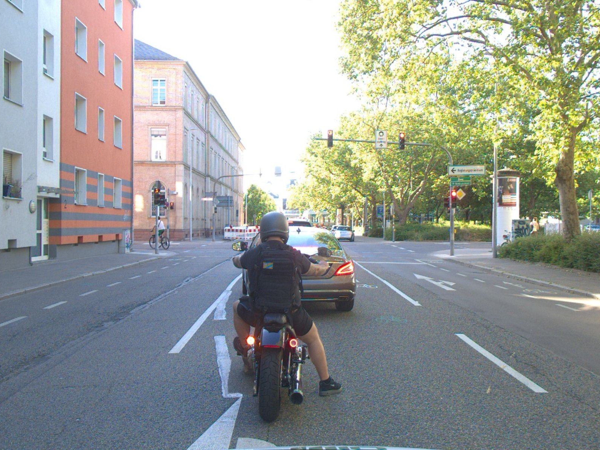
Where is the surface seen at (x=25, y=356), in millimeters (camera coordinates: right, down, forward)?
(-3293, 1497, 7306)

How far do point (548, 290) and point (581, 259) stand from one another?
4493 mm

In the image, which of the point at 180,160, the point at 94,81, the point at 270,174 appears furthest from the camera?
the point at 270,174

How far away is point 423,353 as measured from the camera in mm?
7228

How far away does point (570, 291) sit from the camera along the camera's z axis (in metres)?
15.0

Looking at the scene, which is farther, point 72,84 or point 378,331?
point 72,84

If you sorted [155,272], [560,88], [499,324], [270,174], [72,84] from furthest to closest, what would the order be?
1. [270,174]
2. [72,84]
3. [155,272]
4. [560,88]
5. [499,324]

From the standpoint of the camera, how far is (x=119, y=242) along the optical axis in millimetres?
29603

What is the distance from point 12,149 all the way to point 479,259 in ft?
59.7

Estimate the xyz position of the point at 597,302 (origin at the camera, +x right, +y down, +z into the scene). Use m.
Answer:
(6.22, 1.54, 12.62)

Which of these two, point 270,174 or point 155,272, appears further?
point 270,174

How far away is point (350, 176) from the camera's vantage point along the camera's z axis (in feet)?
230

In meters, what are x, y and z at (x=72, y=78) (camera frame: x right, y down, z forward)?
(-8.57, -5.26, 22.88)

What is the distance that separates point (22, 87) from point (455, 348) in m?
16.3

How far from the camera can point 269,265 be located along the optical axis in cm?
483

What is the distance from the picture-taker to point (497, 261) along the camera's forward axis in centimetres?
2410

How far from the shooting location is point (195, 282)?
15948 mm

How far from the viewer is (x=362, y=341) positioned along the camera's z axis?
7.82 m

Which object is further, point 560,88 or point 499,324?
point 560,88

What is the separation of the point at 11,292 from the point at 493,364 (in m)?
10.8

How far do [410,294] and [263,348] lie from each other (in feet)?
30.0

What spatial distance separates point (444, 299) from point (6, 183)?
13.0m

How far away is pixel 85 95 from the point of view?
24.3 metres
